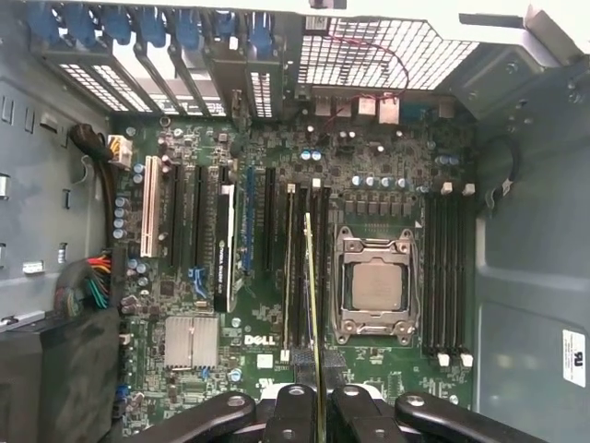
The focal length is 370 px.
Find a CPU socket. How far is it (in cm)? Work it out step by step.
Pixel: (373, 272)
Edges: (374, 334), (376, 239)
Size in pixels = √((376 - 374)² + (334 - 239)²) = 95 px
Actual size ≈ 8.3 cm
Depth = focal length · actual size / size in pixels = 370 · 8.3 / 95 = 32.3 cm
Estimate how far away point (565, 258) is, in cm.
23.0
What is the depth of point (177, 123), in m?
0.326
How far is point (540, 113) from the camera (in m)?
0.252
